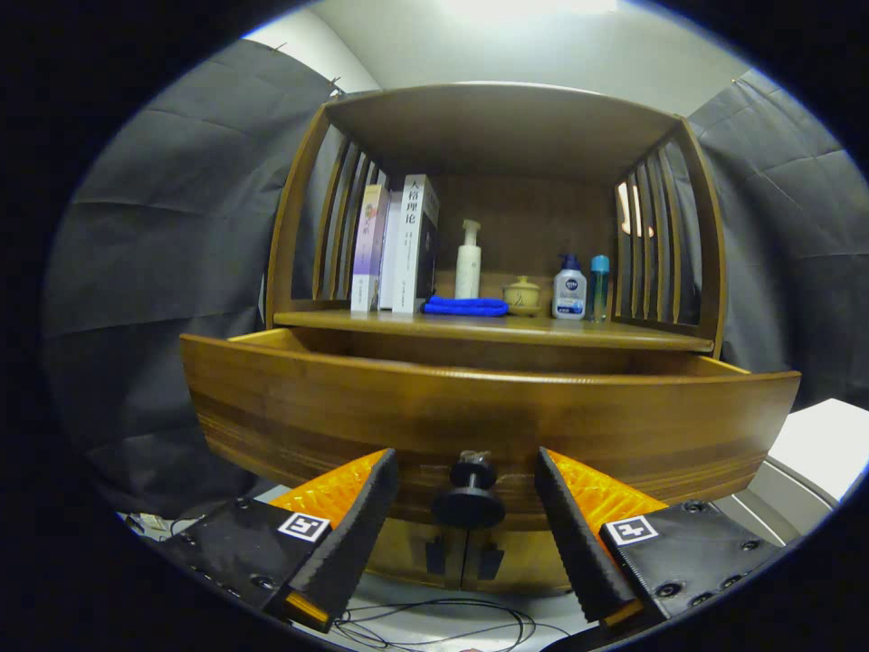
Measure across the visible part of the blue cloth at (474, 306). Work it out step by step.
Real size ≈ 13.3 cm
Endpoints: (425, 304), (508, 308)
Size in the image = √((508 − 425)² + (308 − 304)²) = 83 px
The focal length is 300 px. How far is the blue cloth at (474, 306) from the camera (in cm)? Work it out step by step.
Distance from the camera = focal length × real size ÷ size in the image = 300 × 13.3 ÷ 83 = 48.1 cm
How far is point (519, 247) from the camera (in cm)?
61.3
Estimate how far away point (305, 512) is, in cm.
7.3
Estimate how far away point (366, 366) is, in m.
0.15
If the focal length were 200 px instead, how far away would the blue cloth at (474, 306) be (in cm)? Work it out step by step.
Distance from the camera = focal length × real size ÷ size in the image = 200 × 13.3 ÷ 83 = 32.0 cm
